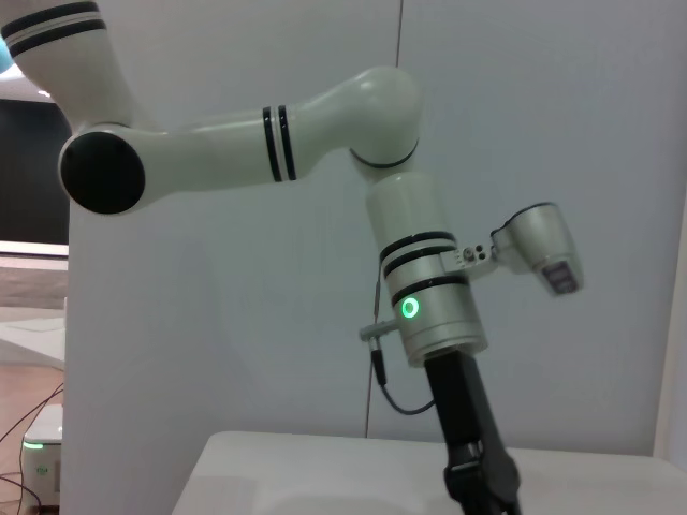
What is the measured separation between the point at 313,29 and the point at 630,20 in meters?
0.371

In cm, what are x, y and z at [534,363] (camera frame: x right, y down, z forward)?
(22.5, 12.7, 80.1)

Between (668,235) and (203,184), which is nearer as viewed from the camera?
(203,184)

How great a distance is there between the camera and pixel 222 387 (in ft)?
2.605

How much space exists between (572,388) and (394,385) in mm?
219

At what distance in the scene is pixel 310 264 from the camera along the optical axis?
78.5cm

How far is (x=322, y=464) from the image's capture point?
71.2 centimetres

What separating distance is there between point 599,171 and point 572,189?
0.125 feet

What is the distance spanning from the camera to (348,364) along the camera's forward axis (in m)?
0.795

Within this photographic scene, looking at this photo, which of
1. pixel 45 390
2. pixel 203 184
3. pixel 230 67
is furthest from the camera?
pixel 45 390

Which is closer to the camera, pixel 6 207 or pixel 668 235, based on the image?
pixel 668 235

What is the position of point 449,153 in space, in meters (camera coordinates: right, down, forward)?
(0.118, -0.127, 0.778)

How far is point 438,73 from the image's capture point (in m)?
0.771

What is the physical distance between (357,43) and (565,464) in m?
0.548

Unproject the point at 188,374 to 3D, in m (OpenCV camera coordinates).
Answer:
(-0.197, 0.140, 0.793)

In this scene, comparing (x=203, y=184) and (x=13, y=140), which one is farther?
(x=13, y=140)

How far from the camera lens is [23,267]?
478.6 cm

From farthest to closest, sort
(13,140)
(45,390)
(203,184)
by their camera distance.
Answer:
1. (13,140)
2. (45,390)
3. (203,184)

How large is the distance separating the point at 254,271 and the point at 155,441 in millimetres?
241

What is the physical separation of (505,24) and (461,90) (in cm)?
9.1

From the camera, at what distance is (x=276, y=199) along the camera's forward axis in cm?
77.8

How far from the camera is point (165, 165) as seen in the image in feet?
1.517

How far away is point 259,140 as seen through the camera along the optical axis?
47.1cm
